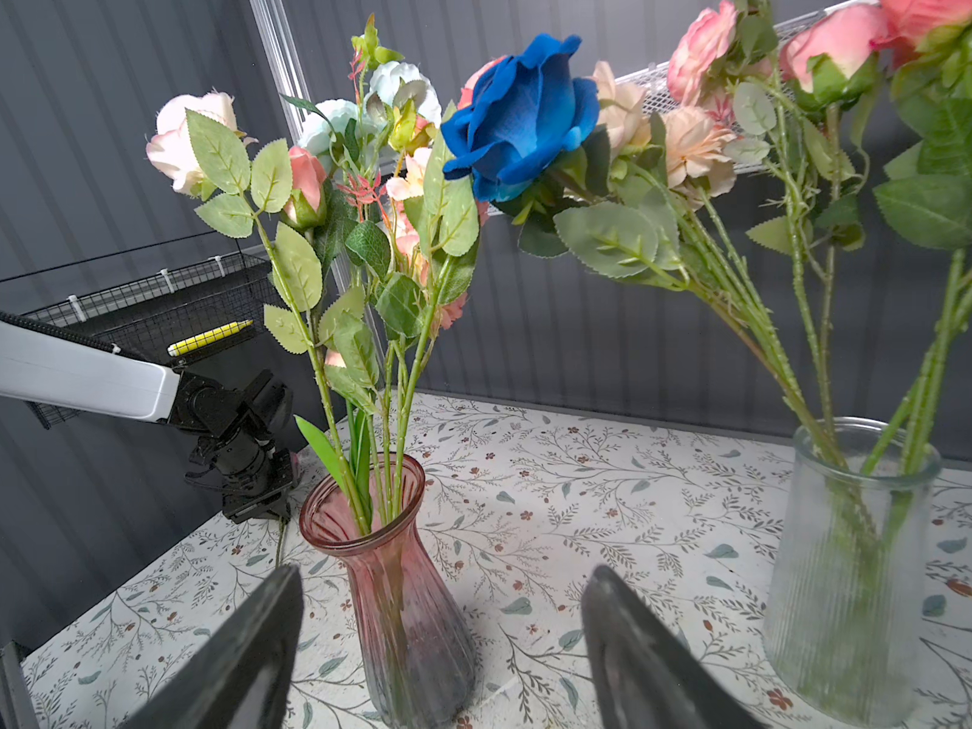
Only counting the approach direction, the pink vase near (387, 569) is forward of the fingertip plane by 13.7 cm.
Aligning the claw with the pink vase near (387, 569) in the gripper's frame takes 3.8 cm to the left and 17.5 cm down.
